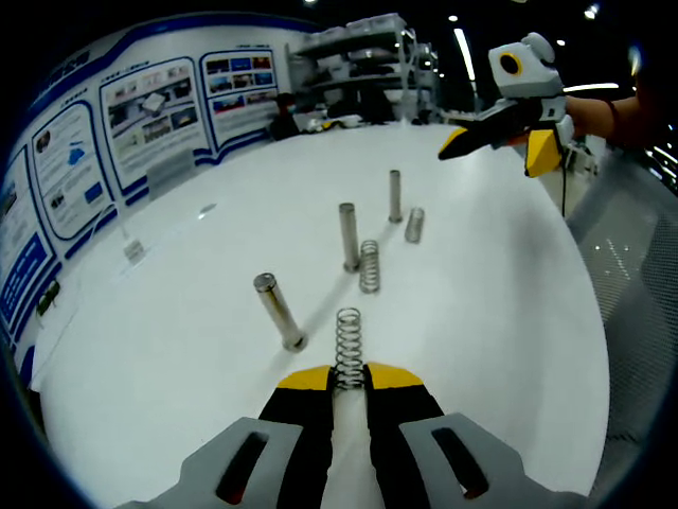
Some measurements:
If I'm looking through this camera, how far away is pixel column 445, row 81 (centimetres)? Approx. 384.2 centimetres.
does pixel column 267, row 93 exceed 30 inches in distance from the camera Yes.
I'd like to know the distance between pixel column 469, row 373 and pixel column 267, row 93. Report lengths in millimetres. Approx. 2870 millimetres.
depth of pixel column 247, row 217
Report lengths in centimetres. Approx. 30.8 centimetres.
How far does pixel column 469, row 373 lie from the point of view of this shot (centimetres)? Approx. 10.6 centimetres.
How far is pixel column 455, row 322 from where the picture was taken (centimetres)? Approx. 13.6 centimetres.
